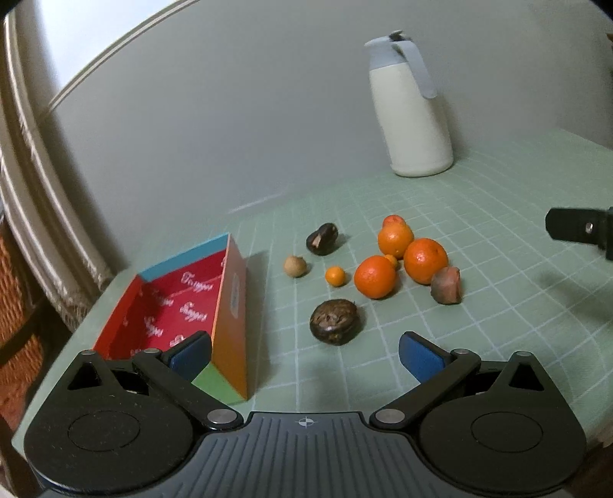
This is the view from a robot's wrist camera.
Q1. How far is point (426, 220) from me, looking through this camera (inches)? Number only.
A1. 13.8

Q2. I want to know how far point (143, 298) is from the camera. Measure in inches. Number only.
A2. 14.9

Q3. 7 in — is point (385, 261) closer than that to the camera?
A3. no

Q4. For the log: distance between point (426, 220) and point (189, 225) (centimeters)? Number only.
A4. 54.2

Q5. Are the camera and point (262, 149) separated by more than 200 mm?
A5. yes

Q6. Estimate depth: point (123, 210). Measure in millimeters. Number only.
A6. 631

